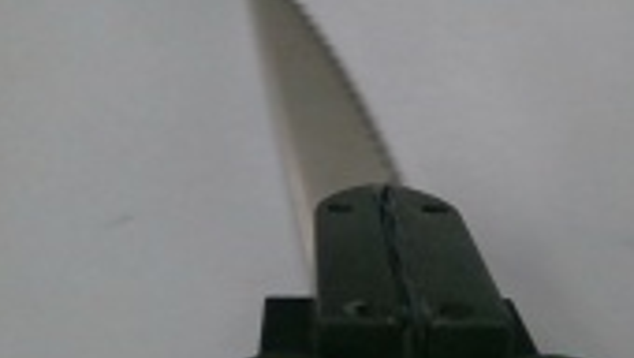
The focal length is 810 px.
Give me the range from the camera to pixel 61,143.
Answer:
approximately 15.2 centimeters
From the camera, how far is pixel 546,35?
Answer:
approximately 15.0 centimeters
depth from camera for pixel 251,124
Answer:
approximately 14.8 centimeters
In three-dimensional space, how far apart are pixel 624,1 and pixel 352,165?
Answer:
approximately 6.1 centimeters
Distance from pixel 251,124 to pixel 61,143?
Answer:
approximately 3.7 centimeters
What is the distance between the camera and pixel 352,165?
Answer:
approximately 13.5 centimeters
